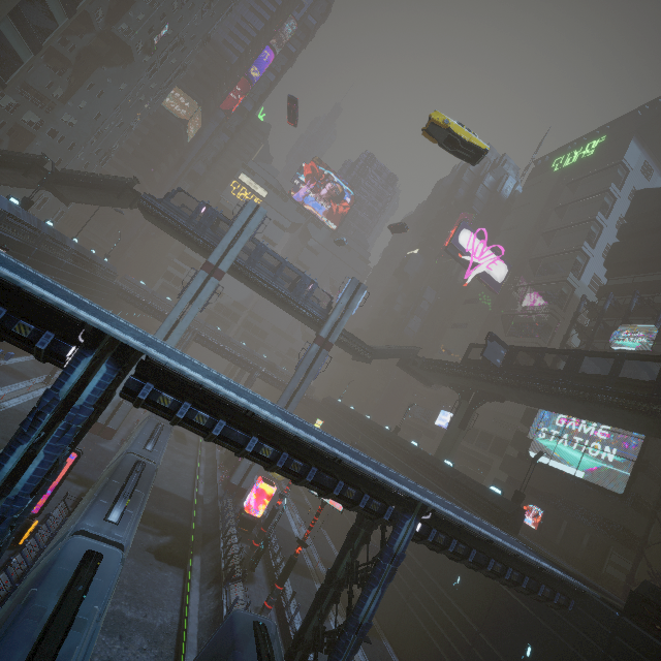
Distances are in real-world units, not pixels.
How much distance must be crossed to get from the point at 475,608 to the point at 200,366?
2444cm

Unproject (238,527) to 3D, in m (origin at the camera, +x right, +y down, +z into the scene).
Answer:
(-8.04, 17.11, 28.73)

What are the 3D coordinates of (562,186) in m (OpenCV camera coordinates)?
(44.77, -27.82, 63.81)

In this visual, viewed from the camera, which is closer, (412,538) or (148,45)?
(412,538)

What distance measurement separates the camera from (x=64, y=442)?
10.1m

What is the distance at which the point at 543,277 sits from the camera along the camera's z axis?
180ft

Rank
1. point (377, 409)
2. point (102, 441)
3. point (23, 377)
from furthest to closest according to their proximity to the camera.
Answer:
point (377, 409)
point (23, 377)
point (102, 441)

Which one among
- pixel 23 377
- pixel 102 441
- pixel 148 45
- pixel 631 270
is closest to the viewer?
pixel 102 441

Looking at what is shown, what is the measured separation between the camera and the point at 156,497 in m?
28.6

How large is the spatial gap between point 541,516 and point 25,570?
38.3m

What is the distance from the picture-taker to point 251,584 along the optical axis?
75.9 ft

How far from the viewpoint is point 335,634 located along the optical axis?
14734 millimetres

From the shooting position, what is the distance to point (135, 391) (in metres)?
11.0

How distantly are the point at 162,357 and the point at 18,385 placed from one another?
103ft

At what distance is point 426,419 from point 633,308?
33531mm

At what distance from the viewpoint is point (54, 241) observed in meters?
30.6

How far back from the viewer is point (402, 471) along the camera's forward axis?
35.1m

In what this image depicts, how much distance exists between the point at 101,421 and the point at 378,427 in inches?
1226

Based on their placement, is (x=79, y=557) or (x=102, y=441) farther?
(x=102, y=441)

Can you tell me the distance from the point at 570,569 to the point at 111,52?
81.4 metres

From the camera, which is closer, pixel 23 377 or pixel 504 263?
pixel 23 377

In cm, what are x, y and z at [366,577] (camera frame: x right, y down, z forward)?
(163, 1133, 1513)

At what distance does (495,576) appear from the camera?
16.5m
